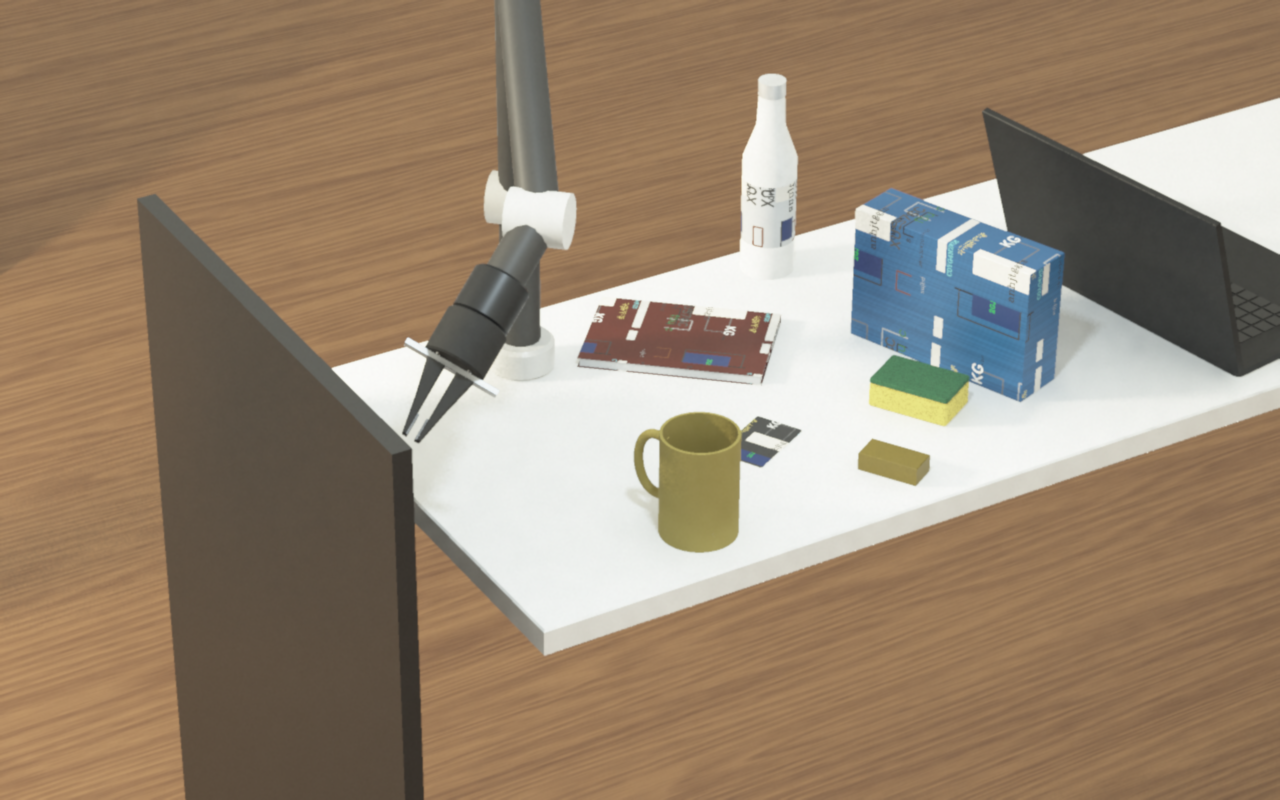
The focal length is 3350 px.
- the card at pixel (x=764, y=440) range from camera (m): 3.4
- measured depth of the sponge at pixel (x=918, y=390) (m): 3.5
- depth reading for the box at pixel (x=893, y=462) (m): 3.4
- point (x=953, y=178) vs point (x=370, y=728) nearer: point (x=370, y=728)
- point (x=1022, y=339) distance from viewpoint (m): 3.5
- the book at pixel (x=680, y=340) camera depth (m): 3.6
- point (x=803, y=612) range from camera (m): 4.3
